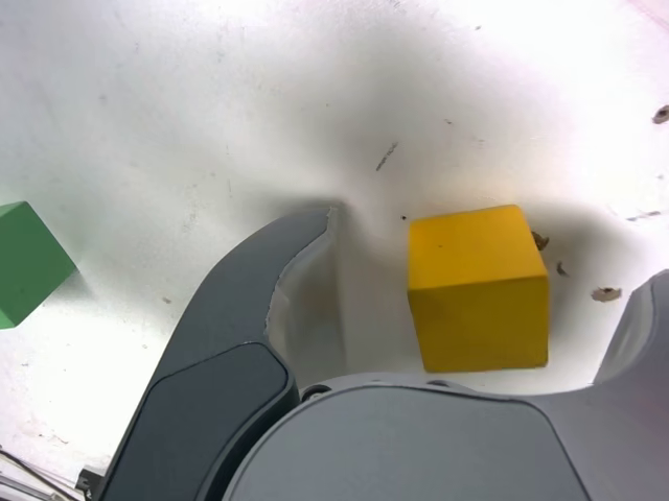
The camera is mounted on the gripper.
the green cube seen at (26,263) depth value - 17.6cm
distance camera to point (652,242) - 14.4cm
front-most of point (331,189), point (223,33) - Point (223,33)
